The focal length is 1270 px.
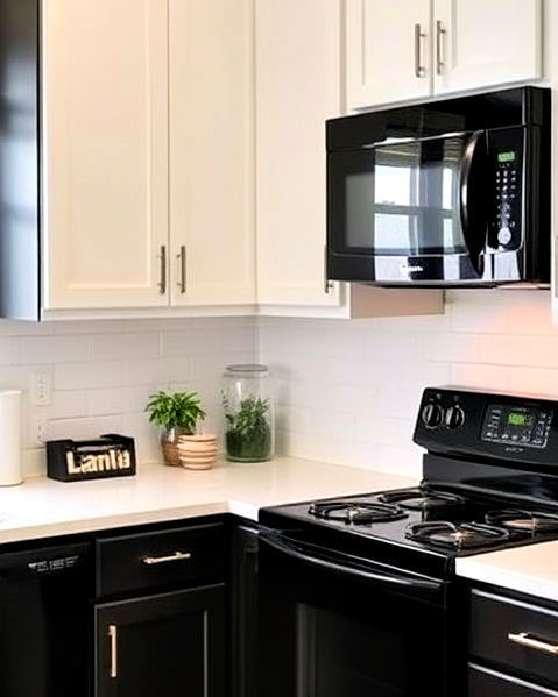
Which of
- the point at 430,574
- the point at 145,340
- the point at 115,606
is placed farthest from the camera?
the point at 145,340

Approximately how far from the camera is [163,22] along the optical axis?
3.45 metres

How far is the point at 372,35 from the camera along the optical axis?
3.26 meters

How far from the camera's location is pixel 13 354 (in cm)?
357

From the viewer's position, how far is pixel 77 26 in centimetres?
328

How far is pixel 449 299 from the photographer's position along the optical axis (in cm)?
350

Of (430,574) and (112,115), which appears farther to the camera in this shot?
(112,115)

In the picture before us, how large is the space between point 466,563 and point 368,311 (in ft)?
3.44

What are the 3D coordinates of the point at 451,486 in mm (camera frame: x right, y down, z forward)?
(450, 363, 3342)

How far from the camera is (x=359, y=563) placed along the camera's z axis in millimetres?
2806

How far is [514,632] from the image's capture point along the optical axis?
2475mm

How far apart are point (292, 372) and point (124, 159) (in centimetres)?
96

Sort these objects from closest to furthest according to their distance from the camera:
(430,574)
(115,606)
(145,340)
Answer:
1. (430,574)
2. (115,606)
3. (145,340)

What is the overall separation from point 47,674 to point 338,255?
1283mm

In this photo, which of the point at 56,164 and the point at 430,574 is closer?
the point at 430,574

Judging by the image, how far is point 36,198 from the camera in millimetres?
3274

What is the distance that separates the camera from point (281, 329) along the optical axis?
4042 mm

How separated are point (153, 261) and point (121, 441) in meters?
0.54

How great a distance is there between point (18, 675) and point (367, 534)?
2.92ft

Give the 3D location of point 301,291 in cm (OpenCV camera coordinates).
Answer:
(6, -16, 354)

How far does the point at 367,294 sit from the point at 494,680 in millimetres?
1231

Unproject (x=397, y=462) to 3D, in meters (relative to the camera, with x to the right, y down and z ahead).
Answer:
(0.34, 0.33, 3.63)
